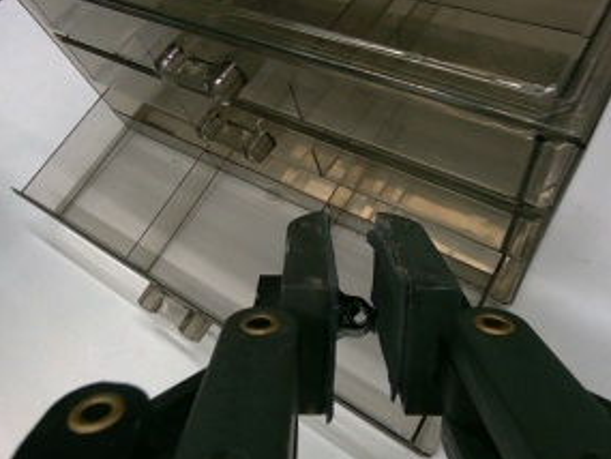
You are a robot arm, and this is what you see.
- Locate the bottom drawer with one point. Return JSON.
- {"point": [159, 211]}
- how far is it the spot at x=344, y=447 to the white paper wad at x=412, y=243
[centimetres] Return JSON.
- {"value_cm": null}
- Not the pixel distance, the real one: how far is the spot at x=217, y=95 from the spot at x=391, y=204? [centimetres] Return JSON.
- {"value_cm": 7.2}
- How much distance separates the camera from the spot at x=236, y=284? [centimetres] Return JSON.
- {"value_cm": 21.4}
